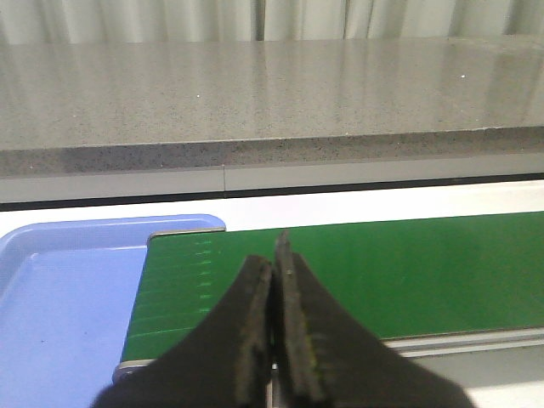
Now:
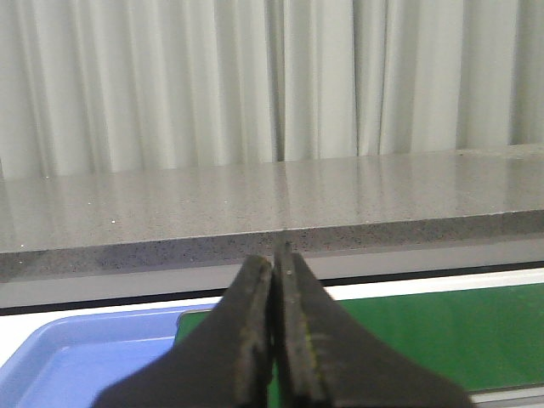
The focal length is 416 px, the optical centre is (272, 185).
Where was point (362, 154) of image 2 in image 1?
[349, 36]
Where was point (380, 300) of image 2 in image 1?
[351, 227]
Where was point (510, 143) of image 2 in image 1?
[505, 32]
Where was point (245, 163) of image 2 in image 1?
[220, 40]
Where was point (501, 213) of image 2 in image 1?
[483, 129]
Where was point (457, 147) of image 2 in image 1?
[450, 34]
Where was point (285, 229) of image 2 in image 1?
[260, 138]
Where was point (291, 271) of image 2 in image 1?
on the gripper
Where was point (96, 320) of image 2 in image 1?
[64, 229]
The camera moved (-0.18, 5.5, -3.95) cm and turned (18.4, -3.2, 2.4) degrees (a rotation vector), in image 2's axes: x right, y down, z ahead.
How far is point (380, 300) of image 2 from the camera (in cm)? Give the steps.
Match in image 1: (351, 227)
Lens distortion: small
Without the rotation = (351, 227) rotated by (-18.4, 3.2, -2.4) degrees = (389, 369)
Disparity in y = 369 - 300 = 69 px
Pixels from centre = 369 - 185 = 184 px
Depth = (focal length * move down - pixels from centre * move ahead) / disparity = (416 * 5.5 - 184 * (-3.95)) / 69 = (2288 - (-726.8)) / 69 = 3014.8 / 69 = 43.7 cm
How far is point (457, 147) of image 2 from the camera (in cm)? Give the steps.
Match in image 1: (450, 34)
Lens distortion: small
Without the rotation = (450, 34) rotated by (-18.4, 3.2, -2.4) degrees = (462, 165)
Disparity in y = 165 - 147 = 18 px
Pixels from centre = 165 - 185 = -20 px
Depth = (focal length * move down - pixels from centre * move ahead) / disparity = (416 * 5.5 - (-20) * (-3.95)) / 18 = (2288 - 79) / 18 = 2209 / 18 = 122.7 cm
